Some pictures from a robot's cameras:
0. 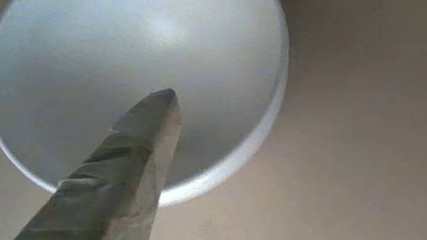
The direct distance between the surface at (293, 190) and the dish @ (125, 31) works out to 106 millimeters.
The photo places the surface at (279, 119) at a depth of 224 millimeters.
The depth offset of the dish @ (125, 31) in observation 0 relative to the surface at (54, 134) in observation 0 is 31 millimeters.
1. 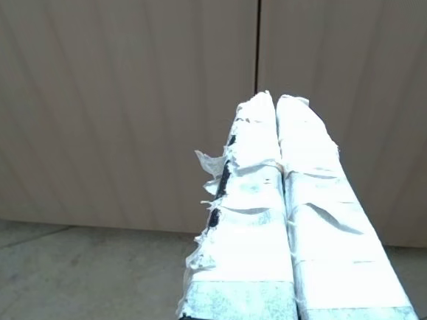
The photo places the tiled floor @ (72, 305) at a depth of 771 millimeters.
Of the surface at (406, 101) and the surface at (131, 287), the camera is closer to the surface at (406, 101).
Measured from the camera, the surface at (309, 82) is 477 millimeters away.
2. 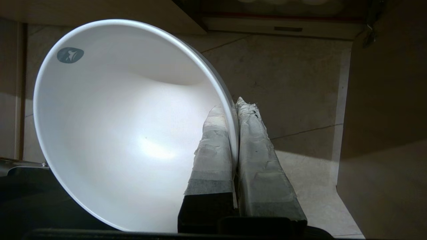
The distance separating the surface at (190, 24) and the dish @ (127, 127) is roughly 496 millimeters.
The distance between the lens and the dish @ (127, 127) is 161 millimeters.
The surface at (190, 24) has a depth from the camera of 579 millimeters.
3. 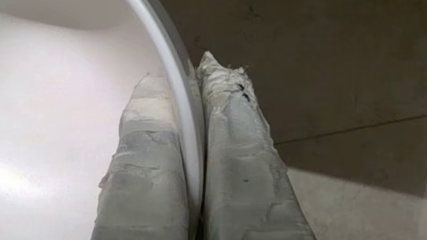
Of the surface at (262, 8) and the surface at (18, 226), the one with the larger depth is the surface at (262, 8).
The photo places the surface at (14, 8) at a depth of 144 millimeters.
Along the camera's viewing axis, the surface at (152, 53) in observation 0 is 236 millimeters out.
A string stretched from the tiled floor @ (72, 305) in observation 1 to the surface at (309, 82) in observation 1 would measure 531 millimeters.
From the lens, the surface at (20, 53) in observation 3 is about 152 millimeters away.
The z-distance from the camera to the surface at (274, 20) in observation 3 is 696 millimeters.
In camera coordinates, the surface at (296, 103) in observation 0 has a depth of 224 millimeters.
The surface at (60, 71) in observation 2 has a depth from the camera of 118 millimeters.
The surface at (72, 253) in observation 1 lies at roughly 823 millimeters from the camera.
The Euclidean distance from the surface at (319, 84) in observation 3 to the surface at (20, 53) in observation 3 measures 584 millimeters.
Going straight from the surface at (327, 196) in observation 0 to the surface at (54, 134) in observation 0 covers 116 millimeters.
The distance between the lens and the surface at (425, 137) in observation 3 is 688 millimeters.
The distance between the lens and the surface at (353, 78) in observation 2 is 526 millimeters.
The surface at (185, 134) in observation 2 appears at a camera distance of 162 millimeters.
